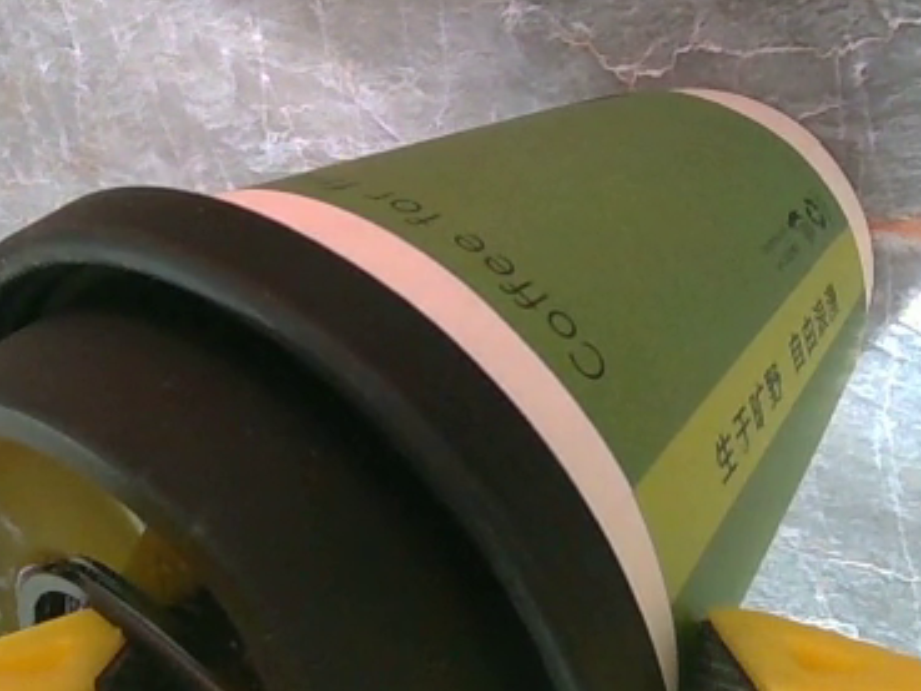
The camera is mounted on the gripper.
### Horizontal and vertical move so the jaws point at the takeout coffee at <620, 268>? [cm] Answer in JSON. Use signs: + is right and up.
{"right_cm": 1.9, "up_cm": 3.0}

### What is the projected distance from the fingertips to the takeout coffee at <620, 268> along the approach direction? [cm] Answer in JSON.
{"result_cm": 2.2}

